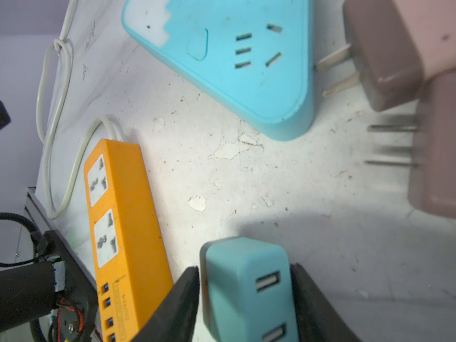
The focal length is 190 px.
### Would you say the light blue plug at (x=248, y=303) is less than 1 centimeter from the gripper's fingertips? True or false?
False

